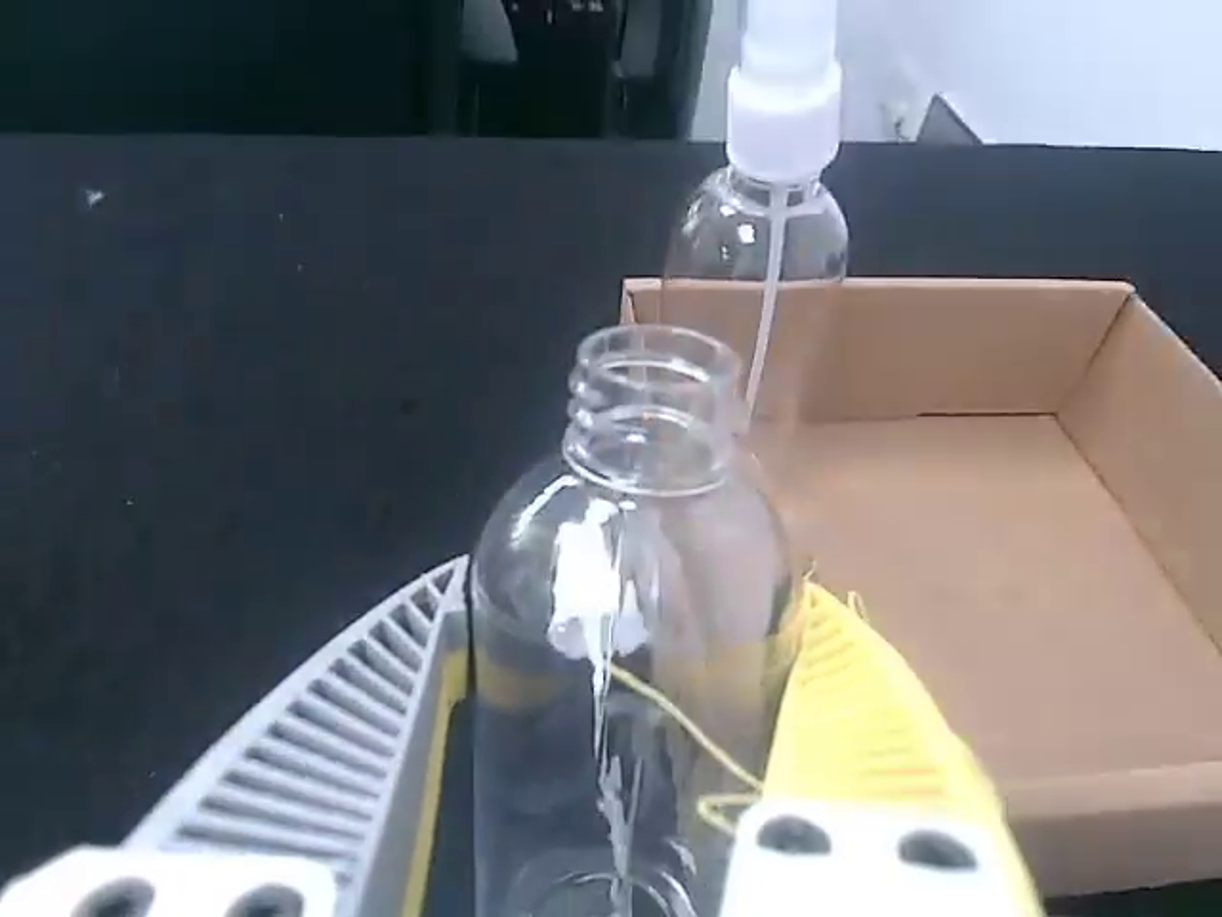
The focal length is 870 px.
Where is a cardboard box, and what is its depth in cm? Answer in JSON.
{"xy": [995, 453], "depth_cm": 27.6}
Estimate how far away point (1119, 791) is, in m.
0.150
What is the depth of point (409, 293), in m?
0.323
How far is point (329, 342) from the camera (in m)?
0.300
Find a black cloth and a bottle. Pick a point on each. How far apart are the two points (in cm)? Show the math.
Black cloth: at (287, 354), depth ≈ 29.4 cm
Bottle: at (634, 644), depth ≈ 10.0 cm
Offset across the image ≈ 12.0 cm
Depth offset = 29.4 - 10.0 = 19.4 cm
Straight-line distance = sqrt(offset across the image^2 + depth offset^2) = sqrt(12.0^2 + 19.4^2) = 22.8 cm
